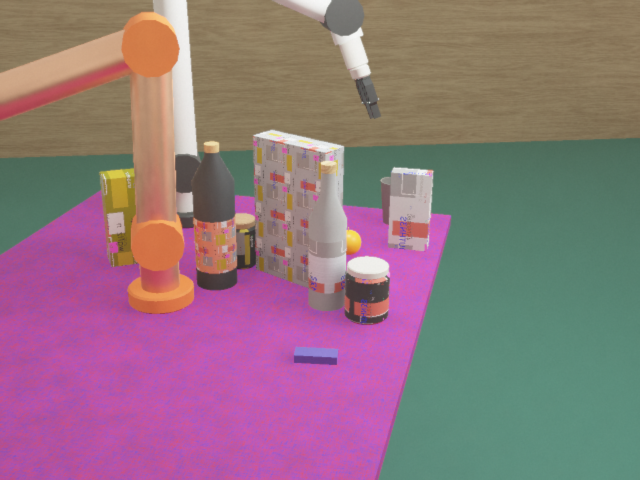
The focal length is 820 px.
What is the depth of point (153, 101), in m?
1.507
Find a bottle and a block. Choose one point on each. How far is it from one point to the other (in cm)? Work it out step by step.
Bottle: at (214, 222), depth: about 168.7 cm
Block: at (316, 355), depth: about 146.8 cm
Gap across the image: about 32.2 cm
Depth gap = 168.7 - 146.8 = 21.9 cm
Distance = sqrt(gap across the image^2 + depth gap^2) = sqrt(32.2^2 + 21.9^2) = 38.9 cm
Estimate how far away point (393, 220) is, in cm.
194.3
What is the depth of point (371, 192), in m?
4.577
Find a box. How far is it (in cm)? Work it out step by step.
Position in the image: (288, 199)
Edges: (298, 136), (298, 284)
Span in the image = 284 - 136 = 148 px
Actual span: about 32.0 cm
Distance = focal length * actual span / span in the image = 820 * 32.0 / 148 = 177.3 cm
